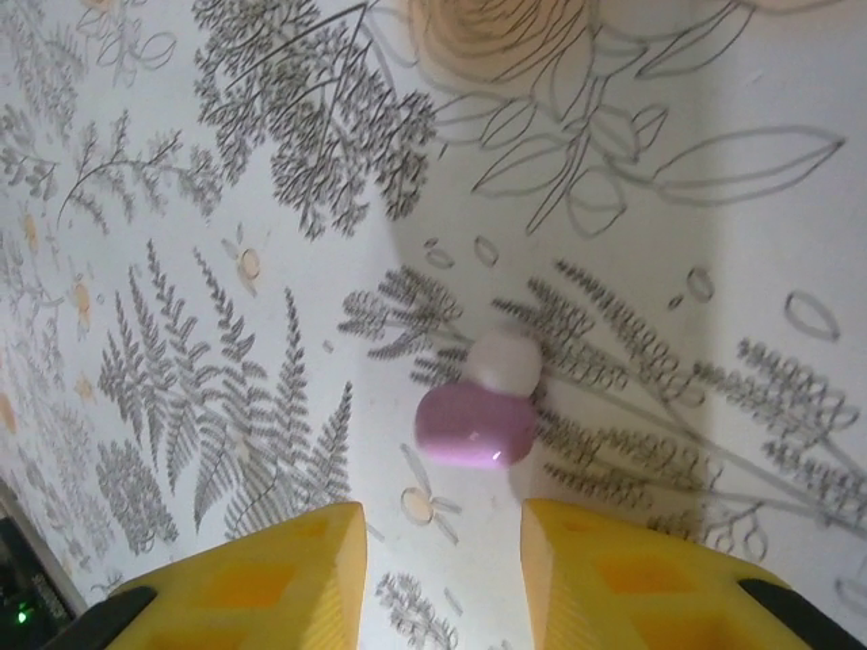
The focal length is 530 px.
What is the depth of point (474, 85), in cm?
8.7
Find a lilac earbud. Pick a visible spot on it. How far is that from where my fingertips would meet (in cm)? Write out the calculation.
Where the fingertips would meet: at (444, 526), depth ~ 9.3 cm
Lilac earbud: at (477, 420), depth ~ 8.7 cm
Forward = object depth - fingertip depth = 8.7 - 9.3 = -0.6 cm
Right of the fingertips ~ 0.5 cm
Down from the fingertips ~ -2.0 cm
Total distance = sqrt(forward**2 + right**2 + down**2) = sqrt((-0.6)**2 + 0.5**2 + (-2.0)**2) = 2.1 cm
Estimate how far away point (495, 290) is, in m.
0.092
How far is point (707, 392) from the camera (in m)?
0.073
